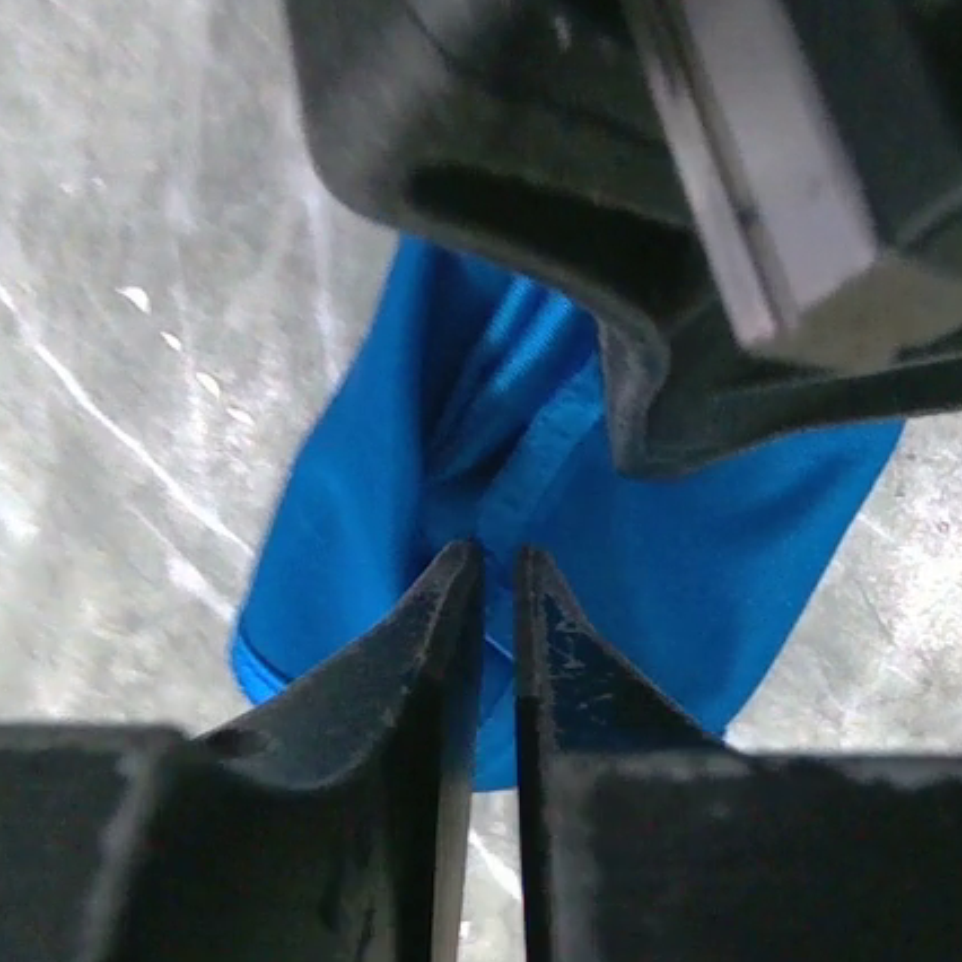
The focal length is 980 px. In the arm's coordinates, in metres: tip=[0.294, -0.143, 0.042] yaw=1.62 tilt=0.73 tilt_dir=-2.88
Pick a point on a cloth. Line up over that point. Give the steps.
Cloth: pixel (457, 452)
Where the gripper would land: (524, 529)
Gap right in the picture ≈ -0.011 m
Gap up in the picture ≈ 0.014 m
Picture right, in the arm's axes = (cos(yaw), sin(yaw)) = (cos(1.62), sin(1.62)) = (-0.049, 0.999)
Picture up, in the arm's axes = (-sin(yaw), cos(yaw)) = (-0.999, -0.049)
Move = gap right × picture right + gap up × picture up = -0.011 × (-0.049, 0.999) + 0.014 × (-0.999, -0.049) = (-0.013, -0.012) m
New position = tip + move = (0.294, -0.143) + (-0.013, -0.012) = (0.281, -0.155) m
Length of the move = √((-0.013)² + (-0.012)²) = 0.018 m
Lined up to begin with (within 0.02 m)? 0.018 < 0.02, so yes
